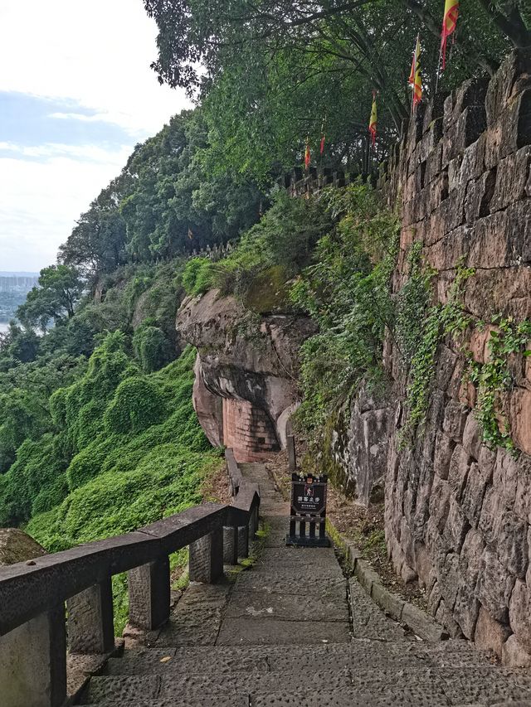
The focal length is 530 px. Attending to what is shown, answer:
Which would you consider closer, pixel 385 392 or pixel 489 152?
pixel 489 152

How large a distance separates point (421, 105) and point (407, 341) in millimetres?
2762

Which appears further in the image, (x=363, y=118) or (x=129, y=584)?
(x=363, y=118)

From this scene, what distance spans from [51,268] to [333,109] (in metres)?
34.1

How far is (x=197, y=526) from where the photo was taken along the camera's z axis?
4008mm

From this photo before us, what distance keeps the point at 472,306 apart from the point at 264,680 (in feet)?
9.18

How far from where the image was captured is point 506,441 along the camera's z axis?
3.07m

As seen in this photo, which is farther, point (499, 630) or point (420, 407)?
point (420, 407)

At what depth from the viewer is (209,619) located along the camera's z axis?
3893 mm

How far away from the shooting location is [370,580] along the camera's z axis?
17.0 ft

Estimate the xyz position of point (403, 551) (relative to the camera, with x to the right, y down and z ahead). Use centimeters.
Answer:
(134, 193, 514)

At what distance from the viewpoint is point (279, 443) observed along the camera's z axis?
45.4ft

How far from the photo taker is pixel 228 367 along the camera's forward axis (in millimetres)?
13523

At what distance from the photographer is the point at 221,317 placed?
44.9 feet

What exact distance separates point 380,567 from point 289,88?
11.9 m

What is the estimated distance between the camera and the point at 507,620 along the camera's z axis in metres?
3.00

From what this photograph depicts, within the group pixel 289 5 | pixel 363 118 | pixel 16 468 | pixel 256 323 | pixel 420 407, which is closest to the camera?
pixel 420 407

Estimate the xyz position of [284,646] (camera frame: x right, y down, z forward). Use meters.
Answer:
(0.12, 1.83, 3.29)

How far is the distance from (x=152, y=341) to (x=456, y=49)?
63.8 feet

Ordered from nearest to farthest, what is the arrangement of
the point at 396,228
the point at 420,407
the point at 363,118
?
the point at 420,407, the point at 396,228, the point at 363,118

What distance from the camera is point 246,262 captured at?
14.2m

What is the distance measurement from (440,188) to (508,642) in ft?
12.3

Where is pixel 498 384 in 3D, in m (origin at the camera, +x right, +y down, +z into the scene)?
(1.42, 0.19, 3.24)
